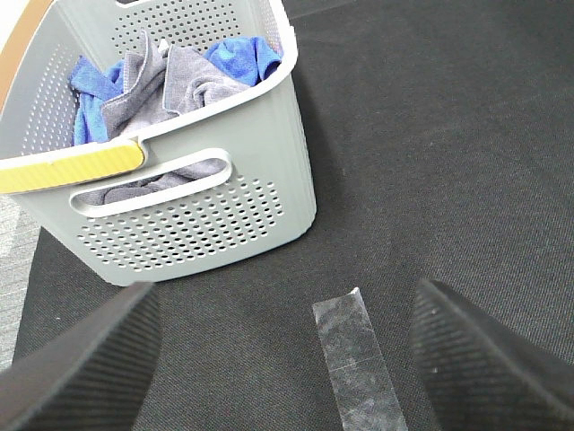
The estimated depth of the point at (x=303, y=76) from the camera is 610 millimetres.
The scene depth at the point at (x=355, y=401) is 338 millimetres.
Between the yellow strip at (x=73, y=170) and the towel at (x=171, y=85), the distance is 194 millimetres.
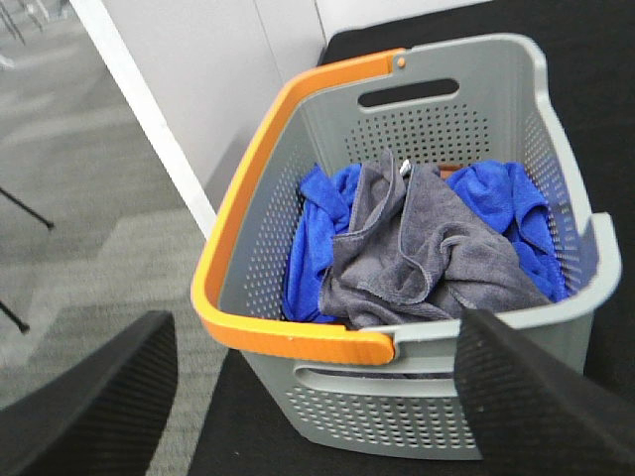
The estimated depth of the point at (x=390, y=142) from the camera is 603 millimetres.
The scene depth at the floor at (x=89, y=217) is 2023 millimetres.
Between the bright blue cloth at (x=313, y=233) and the grey perforated basket at (x=417, y=416), the distance is 218 millimetres.
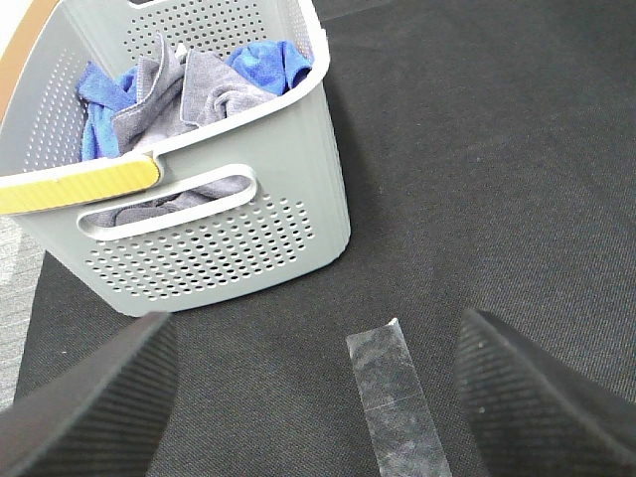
The estimated depth of the point at (x=36, y=332) from the camera is 461 millimetres.
The scene depth at the bright blue cloth at (x=263, y=61) is 512 millimetres.
Between the yellow-edged handle at (x=79, y=188) and the greyish-lavender towel at (x=190, y=94), the distance is 193 millimetres.
